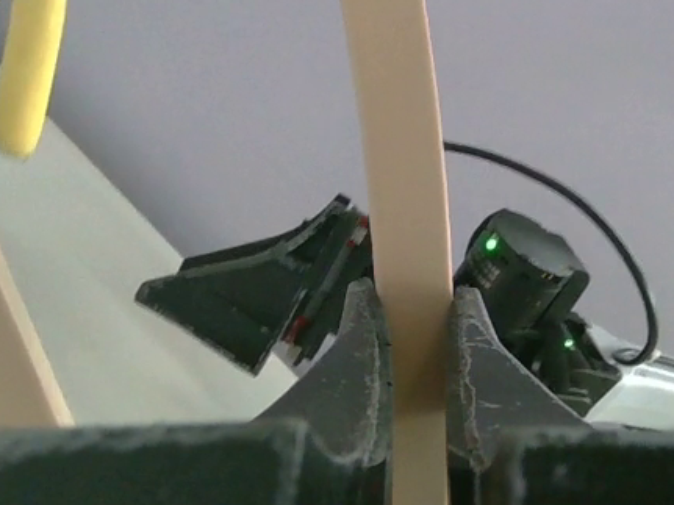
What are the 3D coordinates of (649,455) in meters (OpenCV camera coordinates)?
(0.016, 0.010, 0.032)

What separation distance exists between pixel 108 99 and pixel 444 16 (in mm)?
440

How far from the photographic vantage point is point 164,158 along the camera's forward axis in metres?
0.900

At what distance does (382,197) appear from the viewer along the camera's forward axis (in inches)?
4.39

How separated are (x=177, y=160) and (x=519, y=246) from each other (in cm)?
62.1

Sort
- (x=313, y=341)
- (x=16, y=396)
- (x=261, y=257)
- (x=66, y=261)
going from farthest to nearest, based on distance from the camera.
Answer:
(x=66, y=261) → (x=313, y=341) → (x=261, y=257) → (x=16, y=396)

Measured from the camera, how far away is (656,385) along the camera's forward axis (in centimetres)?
47.6

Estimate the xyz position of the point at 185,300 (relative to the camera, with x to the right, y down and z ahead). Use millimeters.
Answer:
(-79, 25, 378)

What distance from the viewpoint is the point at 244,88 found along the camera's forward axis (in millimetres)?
854

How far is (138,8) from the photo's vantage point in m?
0.857

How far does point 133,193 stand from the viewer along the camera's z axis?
0.921 m

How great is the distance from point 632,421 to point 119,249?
568 millimetres

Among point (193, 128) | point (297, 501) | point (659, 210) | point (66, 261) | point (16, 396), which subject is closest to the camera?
point (297, 501)

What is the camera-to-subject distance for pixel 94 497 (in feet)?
0.114

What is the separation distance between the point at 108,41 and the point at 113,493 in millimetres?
927

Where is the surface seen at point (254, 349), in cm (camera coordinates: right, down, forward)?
(-4.3, 5.2, 37.9)

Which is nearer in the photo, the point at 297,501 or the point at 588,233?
the point at 297,501

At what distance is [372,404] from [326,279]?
0.288 m

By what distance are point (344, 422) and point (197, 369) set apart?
692mm

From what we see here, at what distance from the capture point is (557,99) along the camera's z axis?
76.9 centimetres

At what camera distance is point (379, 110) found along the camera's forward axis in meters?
0.107

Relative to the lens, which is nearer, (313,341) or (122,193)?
(313,341)

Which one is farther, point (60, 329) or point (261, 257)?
point (60, 329)
